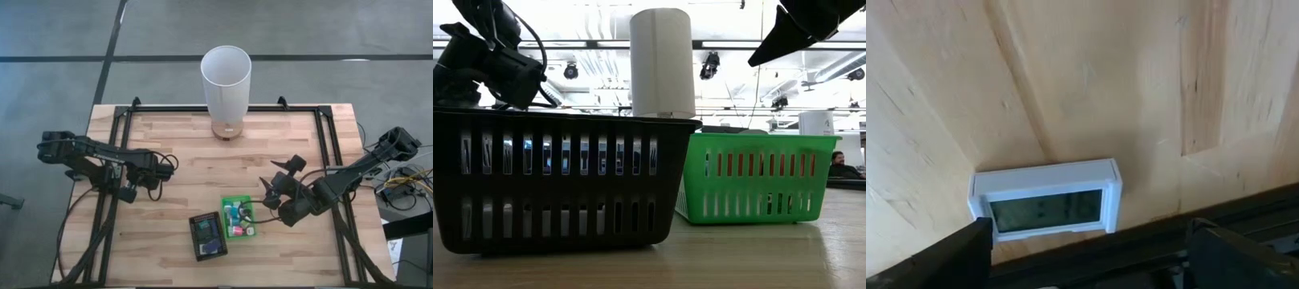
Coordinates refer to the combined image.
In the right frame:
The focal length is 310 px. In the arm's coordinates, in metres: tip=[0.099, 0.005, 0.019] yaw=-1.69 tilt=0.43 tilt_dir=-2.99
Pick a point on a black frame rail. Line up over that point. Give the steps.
Black frame rail: pixel (1250, 230)
Spot straight below the gripper: (1079, 183)
Offset right in the image ≈ 0.089 m
Offset up in the image ≈ -0.041 m
Image right, in the arm's axes = (cos(yaw), sin(yaw)) = (cos(-1.69), sin(-1.69)) = (-0.119, -0.993)
Image up, in the arm's axes = (-sin(yaw), cos(yaw)) = (0.993, -0.119)
Move = offset right × image right + offset up × image up = 0.089 × (-0.119, -0.993) + (-0.041) × (0.993, -0.119) = (-0.051, -0.083) m
Goal = tip + move = (0.099, 0.005) + (-0.051, -0.083) = (0.048, -0.078) m
Distance to move = √((-0.051)² + (-0.083)²) = 0.097 m
Already lined up (within 0.02 m)? 0.097 ≥ 0.02, so no
